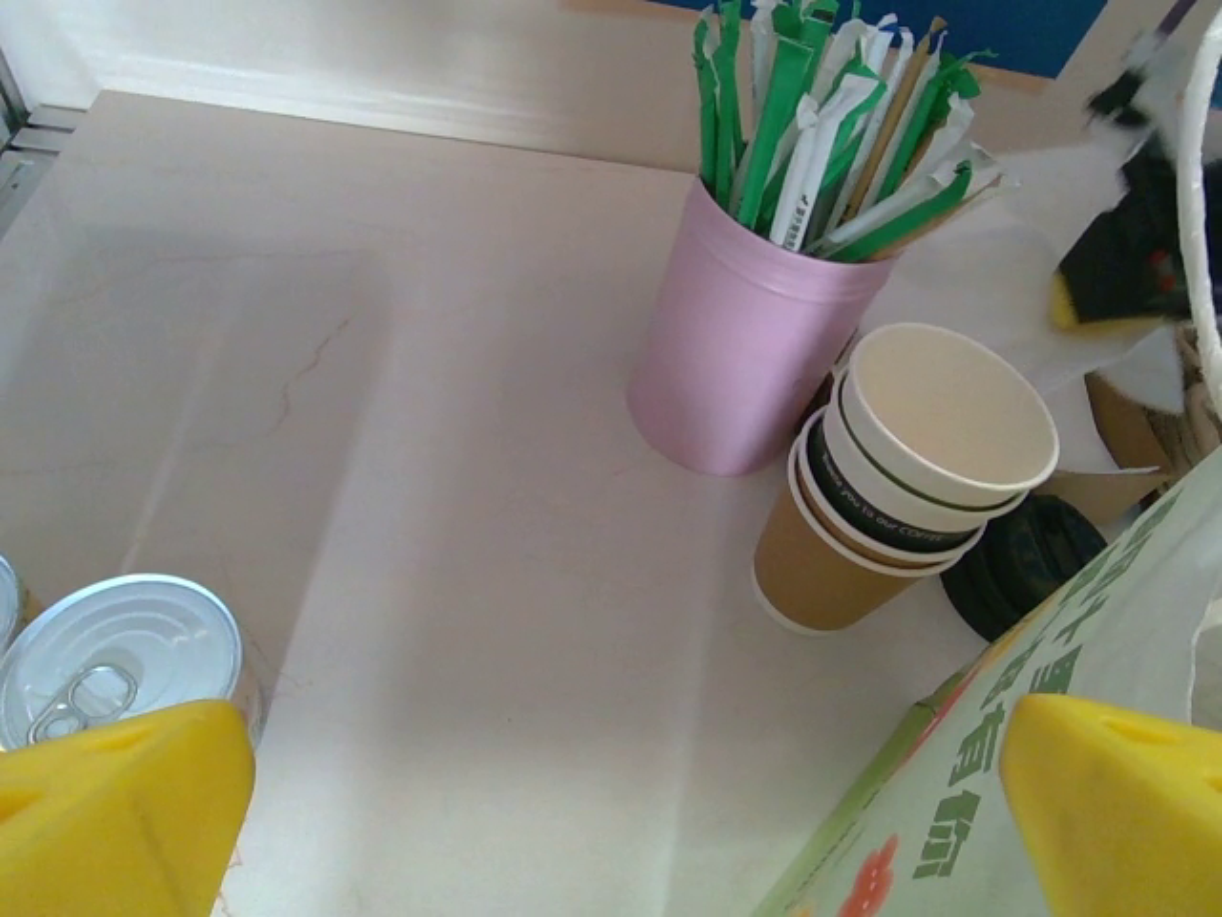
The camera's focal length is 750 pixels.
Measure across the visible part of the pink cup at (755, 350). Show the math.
Physical span ≈ 9.4 cm
Edges: (657, 309), (821, 378)
Span in pixels = √((821 − 657)² + (378 − 309)²) = 178 px
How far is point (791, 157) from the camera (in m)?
0.313
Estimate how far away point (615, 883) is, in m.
0.305
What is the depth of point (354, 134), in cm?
58.2
